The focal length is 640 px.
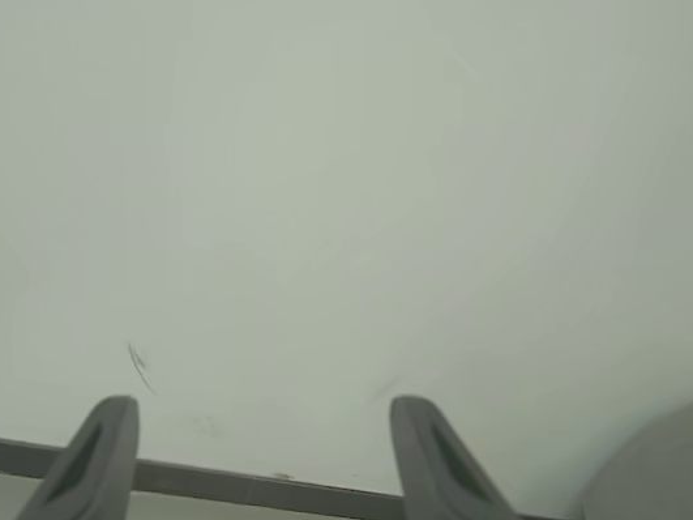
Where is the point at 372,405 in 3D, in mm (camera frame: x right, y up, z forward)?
(27, -154, 677)

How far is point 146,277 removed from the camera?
55.5 centimetres

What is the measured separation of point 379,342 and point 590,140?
25.8cm

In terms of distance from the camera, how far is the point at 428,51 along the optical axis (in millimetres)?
511

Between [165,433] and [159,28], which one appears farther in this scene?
[165,433]

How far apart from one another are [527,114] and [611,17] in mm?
89

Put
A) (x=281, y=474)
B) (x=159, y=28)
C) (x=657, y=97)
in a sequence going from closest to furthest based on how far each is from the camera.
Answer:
(x=159, y=28)
(x=657, y=97)
(x=281, y=474)

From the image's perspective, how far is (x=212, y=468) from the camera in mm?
671

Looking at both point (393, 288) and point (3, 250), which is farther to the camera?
point (393, 288)

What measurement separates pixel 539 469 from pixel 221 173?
0.530 meters

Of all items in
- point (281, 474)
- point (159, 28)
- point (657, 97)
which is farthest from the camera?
point (281, 474)

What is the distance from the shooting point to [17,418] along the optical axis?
0.601m

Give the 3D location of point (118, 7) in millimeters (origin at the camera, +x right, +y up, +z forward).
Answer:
(-161, 178, 450)

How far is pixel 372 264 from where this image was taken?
593 millimetres

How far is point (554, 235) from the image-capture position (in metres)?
0.613

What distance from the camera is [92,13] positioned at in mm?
448

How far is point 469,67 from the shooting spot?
0.522m

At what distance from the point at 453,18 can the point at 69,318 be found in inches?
15.96

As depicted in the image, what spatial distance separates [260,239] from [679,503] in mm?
481

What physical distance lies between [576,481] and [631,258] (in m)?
0.314

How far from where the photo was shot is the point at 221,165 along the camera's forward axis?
1.708 feet

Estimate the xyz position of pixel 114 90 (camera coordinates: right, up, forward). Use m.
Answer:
(-0.174, 0.127, 0.475)

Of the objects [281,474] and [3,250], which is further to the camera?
[281,474]
